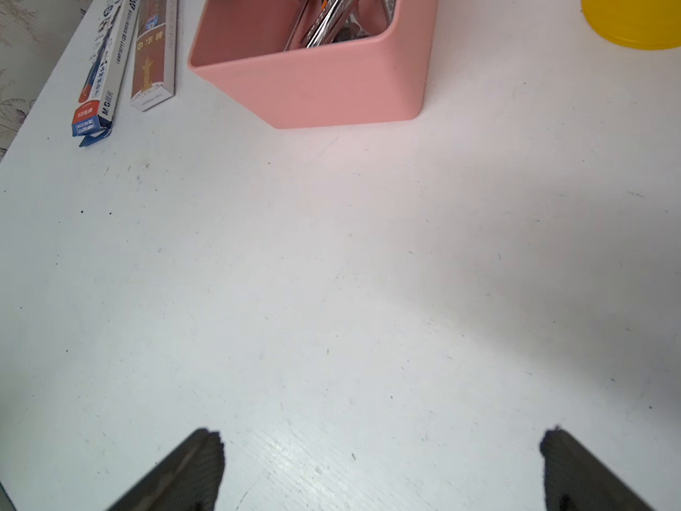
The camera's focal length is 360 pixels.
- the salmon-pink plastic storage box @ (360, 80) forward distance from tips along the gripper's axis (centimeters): 19.4
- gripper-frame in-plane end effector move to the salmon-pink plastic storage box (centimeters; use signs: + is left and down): 0.8, -7.4
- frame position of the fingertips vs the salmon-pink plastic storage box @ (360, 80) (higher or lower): lower
